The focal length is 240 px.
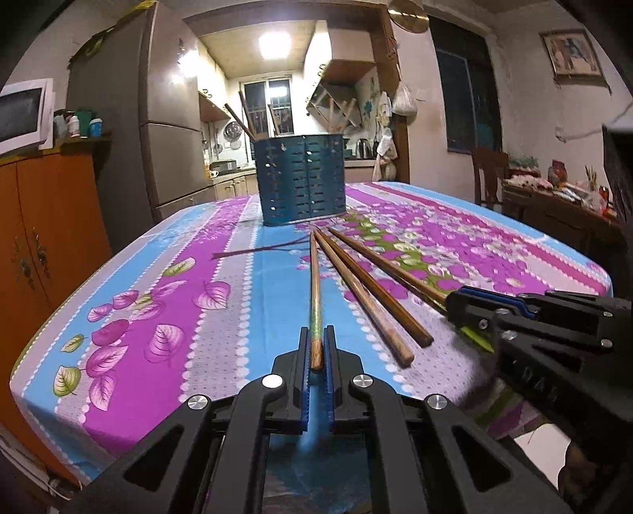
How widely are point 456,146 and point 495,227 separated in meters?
1.717

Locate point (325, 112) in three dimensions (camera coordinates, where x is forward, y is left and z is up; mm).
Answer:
(2533, -125, 1916)

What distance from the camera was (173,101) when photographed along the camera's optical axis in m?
0.792

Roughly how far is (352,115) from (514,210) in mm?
1795

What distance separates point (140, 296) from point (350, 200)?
0.455 metres

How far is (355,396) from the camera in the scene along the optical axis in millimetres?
76

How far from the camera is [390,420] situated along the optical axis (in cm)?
6.0

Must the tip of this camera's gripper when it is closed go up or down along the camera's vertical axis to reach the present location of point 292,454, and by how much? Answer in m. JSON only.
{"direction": "down", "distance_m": 0.045}

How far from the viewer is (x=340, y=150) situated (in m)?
0.365

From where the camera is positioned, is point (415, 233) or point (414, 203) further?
point (414, 203)

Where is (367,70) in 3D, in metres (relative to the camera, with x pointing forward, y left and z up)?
(1.578, -0.455, 1.750)

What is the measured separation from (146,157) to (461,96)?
221.7 cm

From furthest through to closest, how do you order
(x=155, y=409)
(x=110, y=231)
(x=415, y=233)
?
1. (x=110, y=231)
2. (x=415, y=233)
3. (x=155, y=409)

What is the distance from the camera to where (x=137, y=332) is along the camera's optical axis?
0.523 feet

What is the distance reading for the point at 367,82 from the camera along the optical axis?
5.643 ft

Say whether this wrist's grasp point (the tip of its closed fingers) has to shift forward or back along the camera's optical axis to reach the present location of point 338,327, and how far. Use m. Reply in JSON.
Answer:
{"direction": "forward", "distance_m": 0.026}

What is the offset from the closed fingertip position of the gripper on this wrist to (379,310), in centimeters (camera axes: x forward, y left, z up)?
(3.3, -4.5, 0.6)

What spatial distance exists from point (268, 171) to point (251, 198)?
37.0 centimetres

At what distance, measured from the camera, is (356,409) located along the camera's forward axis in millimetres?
71

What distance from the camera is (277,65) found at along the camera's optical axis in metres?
2.498

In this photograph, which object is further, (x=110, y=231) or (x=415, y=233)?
(x=110, y=231)

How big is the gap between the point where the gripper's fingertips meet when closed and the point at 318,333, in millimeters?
13

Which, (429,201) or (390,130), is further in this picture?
(390,130)

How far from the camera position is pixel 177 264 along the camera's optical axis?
11.14 inches

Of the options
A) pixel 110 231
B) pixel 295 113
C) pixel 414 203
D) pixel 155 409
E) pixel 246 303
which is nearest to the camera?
pixel 155 409

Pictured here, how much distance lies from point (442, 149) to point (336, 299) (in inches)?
72.62

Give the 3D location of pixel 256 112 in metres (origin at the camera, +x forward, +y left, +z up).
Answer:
(3.119, 0.909, 2.413)
